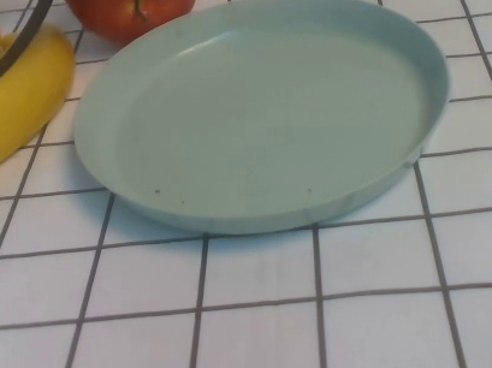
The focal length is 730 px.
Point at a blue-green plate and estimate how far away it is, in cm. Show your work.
Pixel: (262, 106)
Endpoints: (74, 145), (449, 86)
Size in pixels = √((449 − 74)² + (145 − 86)²) = 380 px
Physical size ≈ 19.2 cm
Depth = focal length × physical size ÷ size in pixels = 730 × 19.2 ÷ 380 = 36.9 cm
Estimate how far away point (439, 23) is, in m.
0.448
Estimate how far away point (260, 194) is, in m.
0.348
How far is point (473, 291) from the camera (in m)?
0.294
